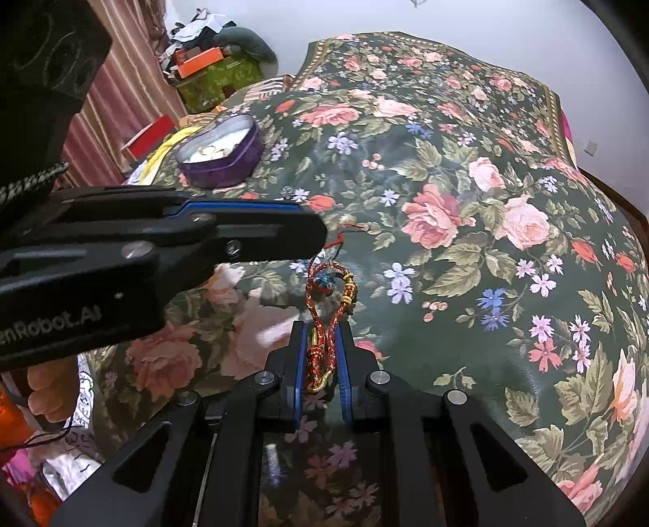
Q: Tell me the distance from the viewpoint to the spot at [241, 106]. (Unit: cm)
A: Seen from the camera, the spot at [241, 106] lies at a depth of 31.3 cm.
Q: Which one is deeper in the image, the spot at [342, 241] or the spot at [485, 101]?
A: Measured from the camera, the farther of the spot at [485, 101] and the spot at [342, 241] is the spot at [485, 101].
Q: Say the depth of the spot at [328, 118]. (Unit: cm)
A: The range from the camera to the spot at [328, 118] is 22.0 cm.
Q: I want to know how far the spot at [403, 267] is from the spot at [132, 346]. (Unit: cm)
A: The Euclidean distance from the spot at [403, 267] to the spot at [132, 346] measures 19.8 cm.
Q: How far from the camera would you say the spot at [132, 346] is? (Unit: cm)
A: In camera coordinates, the spot at [132, 346] has a depth of 14.1 cm.
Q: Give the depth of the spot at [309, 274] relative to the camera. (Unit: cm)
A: The picture puts the spot at [309, 274] at a depth of 15.1 cm.
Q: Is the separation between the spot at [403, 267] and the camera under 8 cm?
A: No.
